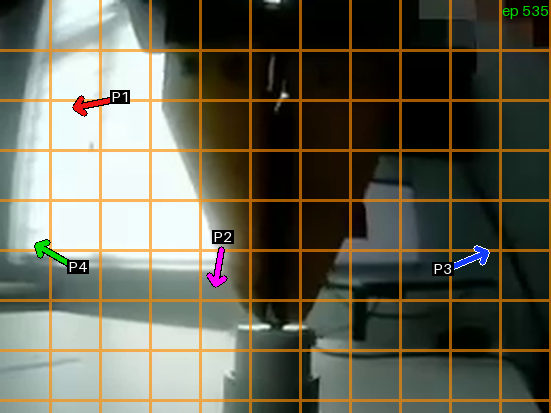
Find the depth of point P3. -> 1.04 m
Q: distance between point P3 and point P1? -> 1.90 m
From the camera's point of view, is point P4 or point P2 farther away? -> point P4
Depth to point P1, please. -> 2.01 m
